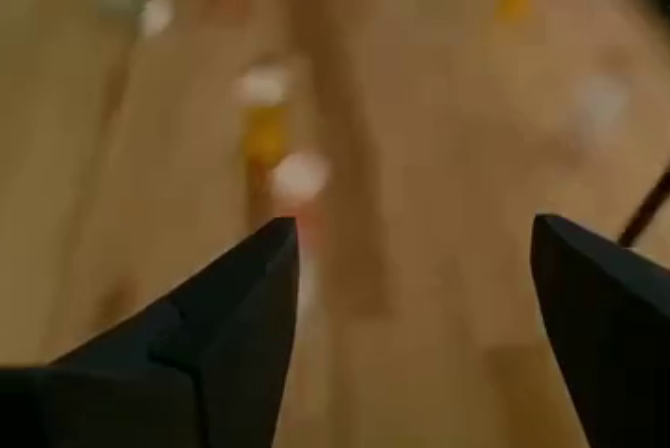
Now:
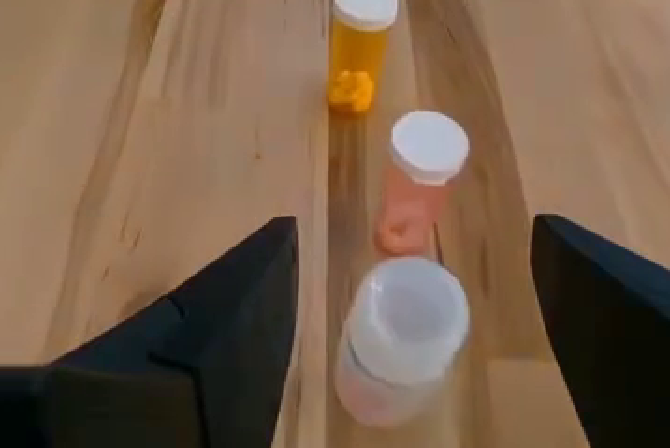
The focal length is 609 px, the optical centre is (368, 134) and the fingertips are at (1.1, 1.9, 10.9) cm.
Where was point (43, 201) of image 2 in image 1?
[38, 236]
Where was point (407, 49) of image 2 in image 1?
[308, 113]
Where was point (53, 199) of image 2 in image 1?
[45, 234]
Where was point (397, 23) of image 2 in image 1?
[302, 93]
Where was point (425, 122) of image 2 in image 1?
[320, 165]
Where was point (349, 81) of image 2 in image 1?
[260, 138]
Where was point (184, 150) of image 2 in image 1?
[140, 195]
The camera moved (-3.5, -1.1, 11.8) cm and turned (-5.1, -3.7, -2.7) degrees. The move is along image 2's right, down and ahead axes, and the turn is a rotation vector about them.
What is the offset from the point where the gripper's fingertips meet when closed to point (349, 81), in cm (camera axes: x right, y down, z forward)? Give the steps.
Match in image 1: (260, 138)
Lens distortion: small
Without the rotation = (260, 138) rotated by (5.1, 3.7, 2.7) degrees = (301, 80)
Parallax in x = 301 - 349 = -48 px
Pixels from centre = 301 - 368 = -67 px
Depth = (focal length * move right - pixels from centre * move ahead) / parallax = (609 * (-3.5) - (-67) * 11.8) / (-48) = (-2131.5 - (-790.6)) / (-48) = -1340.9 / (-48) = 27.9 cm
Right of the camera = (x - centre x) * depth / focal length = (349 - 368) * 27.9 / 609 = -0.9 cm
Down from the camera = (y - centre y) * depth / focal length = (81 - 134) * 27.9 / 609 = -2.4 cm
Offset = (right, down, depth) - fingertips = (-0.9, -2.4, 27.9) - (1.1, 1.9, 10.9) = (-2.0, -4.3, 17.0) cm
Would the fingertips close on that exact spot? no
